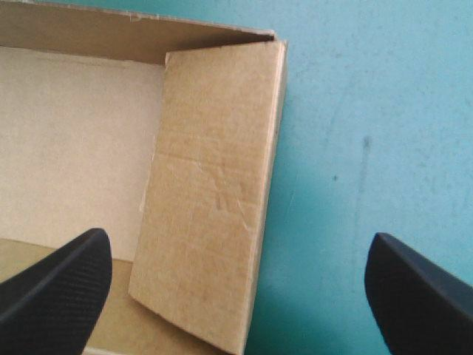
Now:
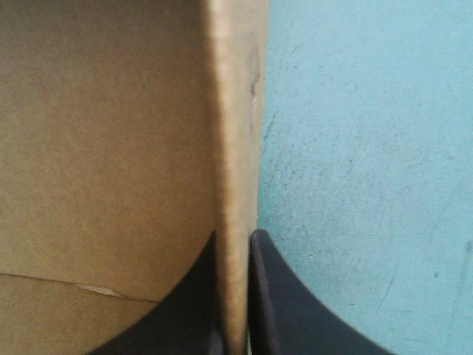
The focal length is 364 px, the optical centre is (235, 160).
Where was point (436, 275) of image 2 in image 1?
[335, 178]
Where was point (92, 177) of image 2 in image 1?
out of view
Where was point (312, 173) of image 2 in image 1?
hidden
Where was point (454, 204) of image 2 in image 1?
[347, 102]
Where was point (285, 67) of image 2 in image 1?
out of view
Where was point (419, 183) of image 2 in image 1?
[309, 89]
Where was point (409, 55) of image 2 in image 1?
out of view
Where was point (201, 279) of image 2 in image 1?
on the gripper
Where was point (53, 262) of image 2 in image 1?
out of view
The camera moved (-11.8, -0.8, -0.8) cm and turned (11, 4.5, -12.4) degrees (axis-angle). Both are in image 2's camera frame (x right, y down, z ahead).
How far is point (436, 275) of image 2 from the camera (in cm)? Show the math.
Match in image 1: (335, 178)
Lens distortion: small
Without the rotation = (335, 178) rotated by (-11, -4.5, 12.4) degrees = (294, 267)
Disparity in x = 294 - 436 = -142 px
Pixels from centre = 294 - 235 = 59 px
Depth = (focal length * move right - pixels from centre * move ahead) / disparity = (364 * (-11.8) - 59 * (-0.8)) / (-142) = (-4295.2 - (-47.2)) / (-142) = -4248 / (-142) = 29.9 cm
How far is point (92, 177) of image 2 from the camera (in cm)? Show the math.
Match in image 1: out of view, so can't triangulate
Estimated depth ≈ 17.6 cm
